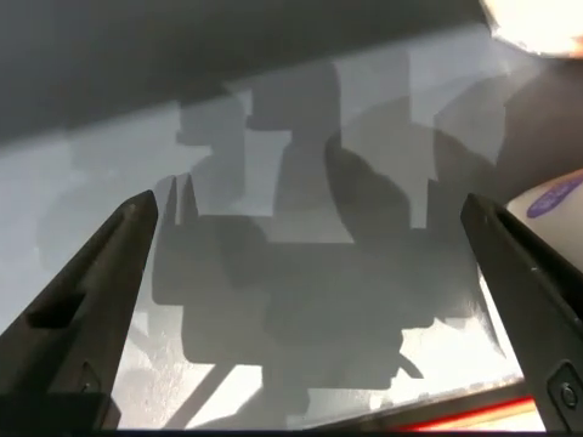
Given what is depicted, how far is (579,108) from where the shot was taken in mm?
162

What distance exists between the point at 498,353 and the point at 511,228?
6.6cm

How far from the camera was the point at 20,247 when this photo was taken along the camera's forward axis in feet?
0.513

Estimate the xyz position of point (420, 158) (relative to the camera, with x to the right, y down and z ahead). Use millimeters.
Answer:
(51, -24, 160)

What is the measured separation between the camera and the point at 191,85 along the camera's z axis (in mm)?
164

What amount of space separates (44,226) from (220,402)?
0.098 metres

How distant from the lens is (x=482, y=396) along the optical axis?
0.489ft

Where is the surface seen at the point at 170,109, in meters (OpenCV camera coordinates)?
(-0.050, -0.044, 0.163)

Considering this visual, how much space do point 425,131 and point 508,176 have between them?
37 millimetres

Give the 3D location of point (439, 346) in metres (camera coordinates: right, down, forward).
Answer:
(0.055, 0.048, 0.151)

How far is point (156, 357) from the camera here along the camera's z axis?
150mm

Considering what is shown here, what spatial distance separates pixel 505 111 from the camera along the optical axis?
0.534 feet

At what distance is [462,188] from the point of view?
159mm

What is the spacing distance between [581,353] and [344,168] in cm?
10.1

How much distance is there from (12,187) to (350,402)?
6.22 inches

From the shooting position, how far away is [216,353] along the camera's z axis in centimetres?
15.0

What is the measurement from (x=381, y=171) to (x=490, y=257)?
5.9cm

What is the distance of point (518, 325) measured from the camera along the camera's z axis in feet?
0.329
